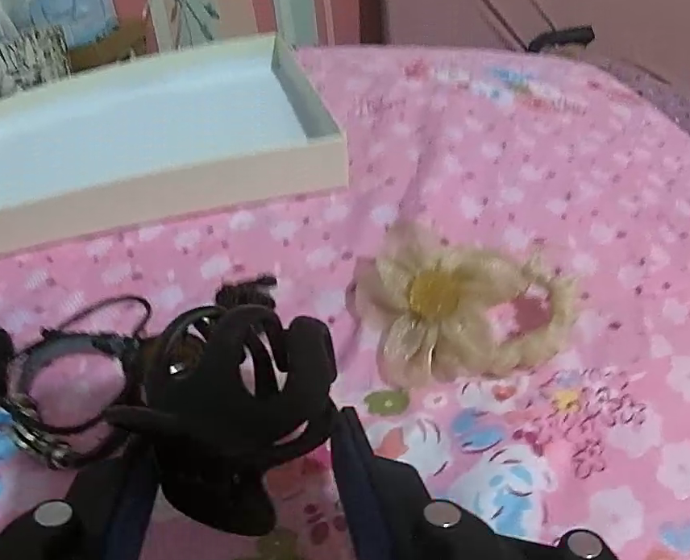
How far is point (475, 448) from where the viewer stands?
0.530ft

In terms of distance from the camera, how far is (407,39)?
3.033ft

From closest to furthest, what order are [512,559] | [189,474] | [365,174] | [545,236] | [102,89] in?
1. [512,559]
2. [189,474]
3. [545,236]
4. [365,174]
5. [102,89]

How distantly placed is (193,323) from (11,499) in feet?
0.357

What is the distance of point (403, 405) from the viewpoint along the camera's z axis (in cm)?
17.6

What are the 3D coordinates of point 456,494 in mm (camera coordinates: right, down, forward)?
(39, 68, 149)

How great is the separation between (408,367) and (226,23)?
3.475 ft

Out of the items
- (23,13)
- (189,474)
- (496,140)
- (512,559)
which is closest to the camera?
(512,559)

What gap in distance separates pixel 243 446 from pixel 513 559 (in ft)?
0.201

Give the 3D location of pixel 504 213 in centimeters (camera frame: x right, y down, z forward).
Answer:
(8.7, -3.5, 25.9)

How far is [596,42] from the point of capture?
923mm

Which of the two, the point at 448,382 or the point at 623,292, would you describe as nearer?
the point at 448,382

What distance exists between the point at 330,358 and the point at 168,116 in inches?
12.79

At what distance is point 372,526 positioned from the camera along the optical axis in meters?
0.083

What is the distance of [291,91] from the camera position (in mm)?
373

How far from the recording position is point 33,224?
0.788 feet

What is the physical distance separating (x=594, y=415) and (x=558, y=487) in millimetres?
36

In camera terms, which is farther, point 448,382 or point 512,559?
point 448,382

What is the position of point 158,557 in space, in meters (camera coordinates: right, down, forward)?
(-0.055, 0.088, 0.130)

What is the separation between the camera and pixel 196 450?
0.331ft

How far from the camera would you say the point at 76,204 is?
241 millimetres

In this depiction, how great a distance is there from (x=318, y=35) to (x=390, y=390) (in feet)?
3.475

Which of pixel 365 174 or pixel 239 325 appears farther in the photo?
pixel 365 174
